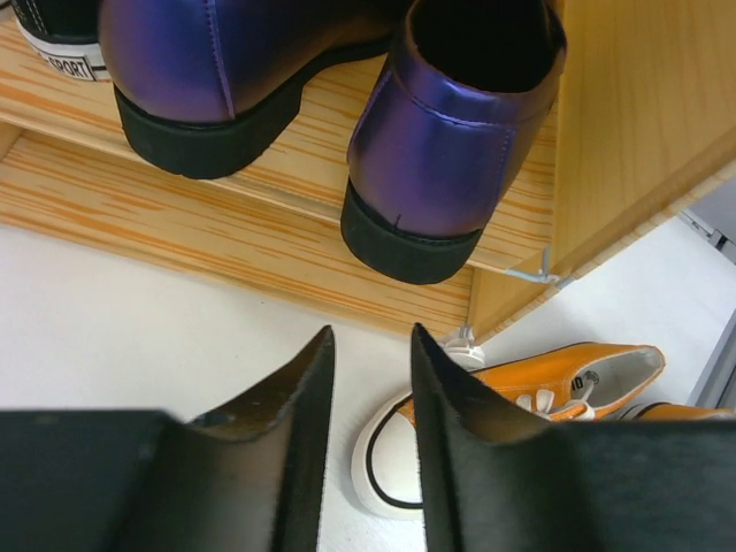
Please tell me the depth of pixel x=131, y=401 as seen from the camera. (in centimetres) Round it. Leave out the unit.
32
What's the range from the camera to pixel x=77, y=31, in centimetres? Round it. Leave out the unit.
22
I'm wondering how far pixel x=696, y=278 is from pixel x=40, y=392. (in centimetres) Round it. Leave out the unit.
62
Estimate depth: pixel x=482, y=99. (in centimetres) Round it. Leave out the unit.
16
